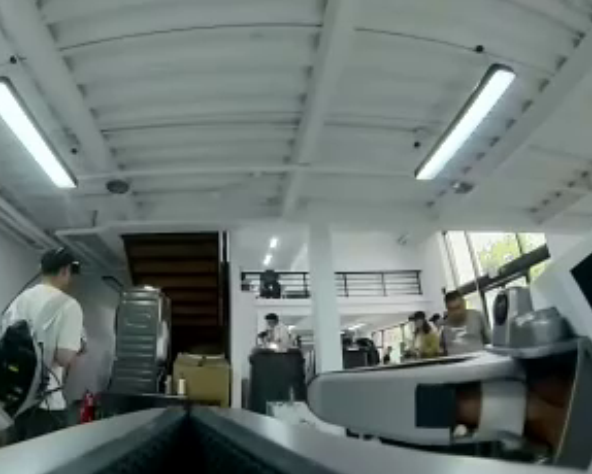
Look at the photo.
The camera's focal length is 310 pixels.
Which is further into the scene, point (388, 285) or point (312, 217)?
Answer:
Point (388, 285)
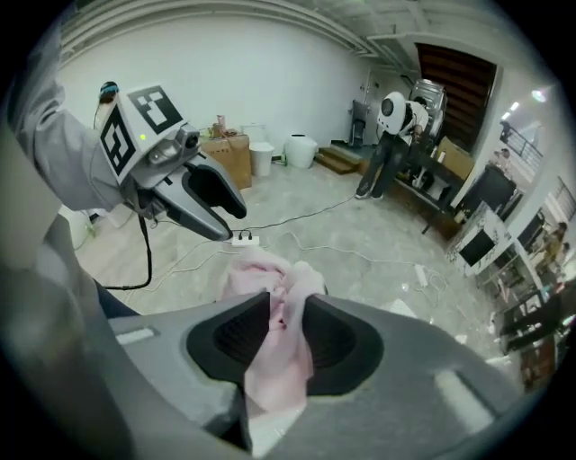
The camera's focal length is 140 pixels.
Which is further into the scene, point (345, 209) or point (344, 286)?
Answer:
Point (345, 209)
